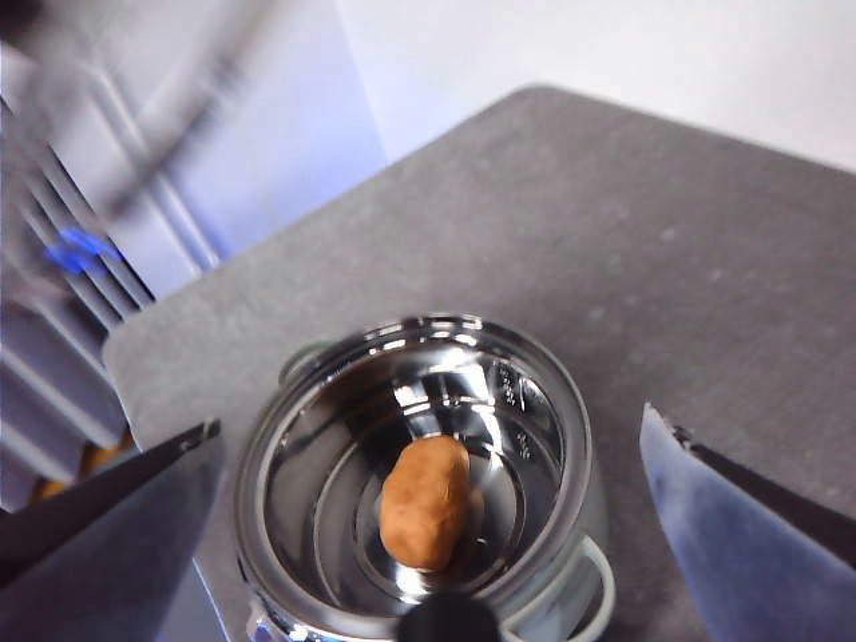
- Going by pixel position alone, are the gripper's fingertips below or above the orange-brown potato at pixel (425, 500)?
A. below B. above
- B. above
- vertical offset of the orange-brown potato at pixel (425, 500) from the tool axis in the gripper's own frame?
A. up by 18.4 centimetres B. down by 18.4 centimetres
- B. down by 18.4 centimetres
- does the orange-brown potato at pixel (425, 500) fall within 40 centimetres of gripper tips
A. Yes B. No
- A. Yes
